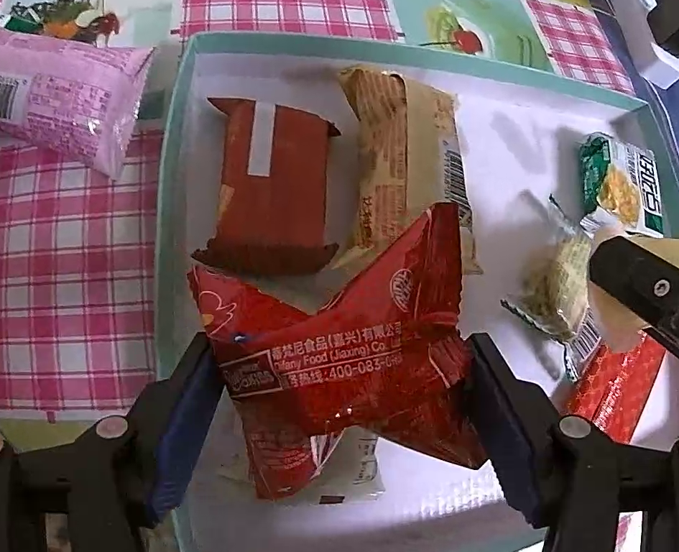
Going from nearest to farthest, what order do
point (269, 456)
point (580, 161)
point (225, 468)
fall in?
1. point (269, 456)
2. point (225, 468)
3. point (580, 161)

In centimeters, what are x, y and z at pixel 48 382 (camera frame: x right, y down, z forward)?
(-11.9, 4.7, 15.0)

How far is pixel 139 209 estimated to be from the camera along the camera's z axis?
6.90 inches

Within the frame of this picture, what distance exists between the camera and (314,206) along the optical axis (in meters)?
0.16

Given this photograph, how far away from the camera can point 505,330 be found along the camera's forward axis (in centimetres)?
19.9

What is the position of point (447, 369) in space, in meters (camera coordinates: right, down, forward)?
(0.024, 0.021, 0.096)

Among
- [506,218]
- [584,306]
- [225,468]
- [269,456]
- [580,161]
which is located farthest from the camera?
[580,161]

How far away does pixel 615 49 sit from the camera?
0.29 m

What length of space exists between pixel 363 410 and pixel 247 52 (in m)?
0.16

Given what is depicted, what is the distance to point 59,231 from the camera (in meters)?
0.16

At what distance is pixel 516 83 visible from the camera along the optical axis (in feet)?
0.71

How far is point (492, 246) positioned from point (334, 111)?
4.00 inches

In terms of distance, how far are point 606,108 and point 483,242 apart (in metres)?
0.15

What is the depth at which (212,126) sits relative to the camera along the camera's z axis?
0.18 metres

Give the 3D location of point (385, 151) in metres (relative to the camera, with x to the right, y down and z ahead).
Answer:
(0.017, -0.047, 0.162)

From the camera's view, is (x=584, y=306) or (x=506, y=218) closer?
(x=584, y=306)

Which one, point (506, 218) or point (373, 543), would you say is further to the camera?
point (506, 218)

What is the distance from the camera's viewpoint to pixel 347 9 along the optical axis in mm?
226

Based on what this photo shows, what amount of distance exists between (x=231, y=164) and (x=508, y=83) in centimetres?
16.2

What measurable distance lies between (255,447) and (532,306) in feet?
0.49

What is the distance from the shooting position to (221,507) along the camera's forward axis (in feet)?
0.51

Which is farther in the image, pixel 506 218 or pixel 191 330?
pixel 506 218

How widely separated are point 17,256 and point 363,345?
160 millimetres
